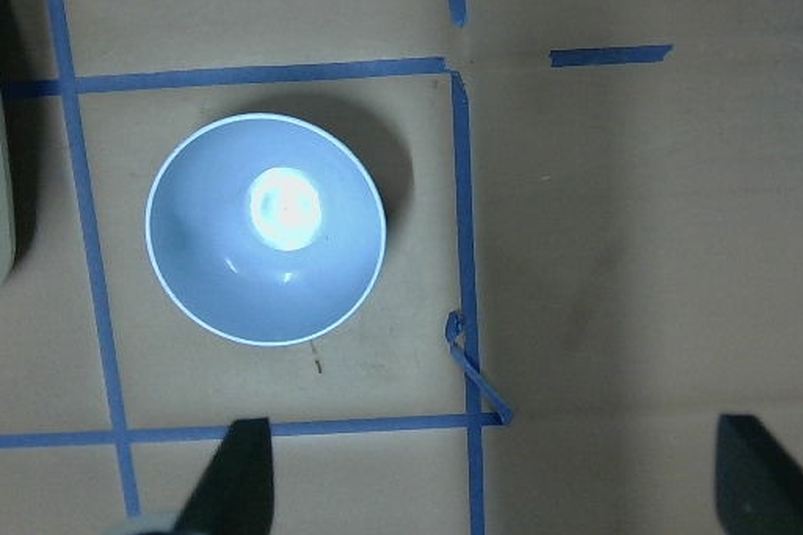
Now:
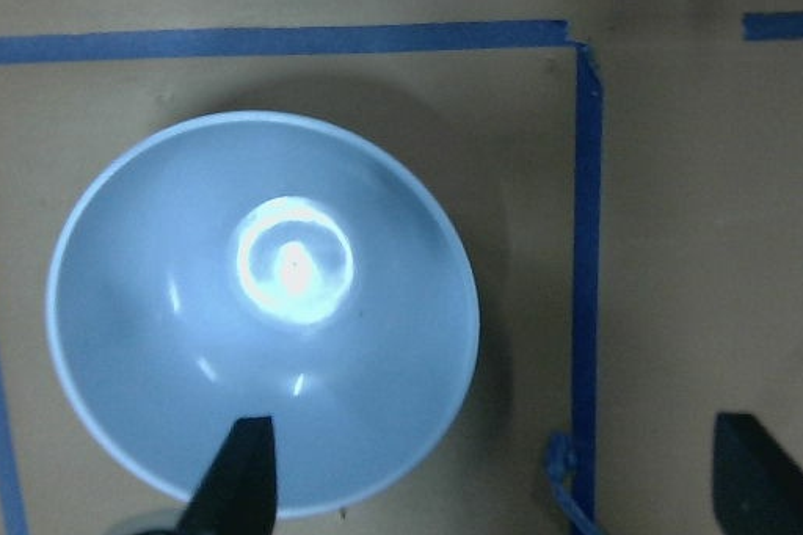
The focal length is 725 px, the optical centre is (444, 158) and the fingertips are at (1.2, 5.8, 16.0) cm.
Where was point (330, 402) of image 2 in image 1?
[305, 287]
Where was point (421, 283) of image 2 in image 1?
[357, 218]
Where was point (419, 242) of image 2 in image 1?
[355, 193]
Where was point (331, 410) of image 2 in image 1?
[305, 291]
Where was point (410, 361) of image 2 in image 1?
[353, 262]
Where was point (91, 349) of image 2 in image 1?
[168, 254]
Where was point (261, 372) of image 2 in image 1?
[266, 271]
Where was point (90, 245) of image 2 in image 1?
[167, 193]
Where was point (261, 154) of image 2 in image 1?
[262, 140]
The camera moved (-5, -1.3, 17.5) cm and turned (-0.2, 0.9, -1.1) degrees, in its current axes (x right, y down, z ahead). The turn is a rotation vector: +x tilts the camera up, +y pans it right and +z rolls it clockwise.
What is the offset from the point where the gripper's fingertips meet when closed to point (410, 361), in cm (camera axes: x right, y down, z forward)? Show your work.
In image 1: (353, 262)
Lens distortion: small
Corrected for the turn = (353, 262) rotated by (0.2, -0.9, 1.1) degrees = (339, 258)
Shift in y = 258 - 361 = -103 px
Pixels from centre = 258 - 158 = 100 px
Depth = (focal length * move down - pixels from centre * move ahead) / shift = (725 * (-1.3) - 100 * 17.5) / (-103) = (-942.5 - 1750) / (-103) = -2692.5 / (-103) = 26.1 cm
Right of the camera = (x - centre x) * depth / focal length = (410 - 444) * 26.1 / 725 = -1.2 cm
Down from the camera = (y - centre y) * depth / focal length = (361 - 158) * 26.1 / 725 = 7.3 cm
Offset = (right, down, depth) - fingertips = (-1.2, 7.3, 26.1) - (1.2, 5.8, 16.0) = (-2.4, 1.5, 10.1) cm
Is that point where the fingertips would close? no
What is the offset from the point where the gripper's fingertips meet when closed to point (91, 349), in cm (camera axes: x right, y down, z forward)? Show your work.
In image 1: (168, 254)
Lens distortion: small
Corrected for the turn = (168, 254) rotated by (0.2, -0.9, 1.1) degrees = (153, 247)
Shift in y = 247 - 349 = -102 px
Pixels from centre = 247 - 158 = 89 px
Depth = (focal length * move down - pixels from centre * move ahead) / shift = (725 * (-1.3) - 89 * 17.5) / (-102) = (-942.5 - 1557.5) / (-102) = -2500 / (-102) = 24.5 cm
Right of the camera = (x - centre x) * depth / focal length = (91 - 444) * 24.5 / 725 = -11.9 cm
Down from the camera = (y - centre y) * depth / focal length = (349 - 158) * 24.5 / 725 = 6.5 cm
Offset = (right, down, depth) - fingertips = (-11.9, 6.5, 24.5) - (1.2, 5.8, 16.0) = (-13.1, 0.7, 8.5) cm
Is that point where the fingertips would close? no
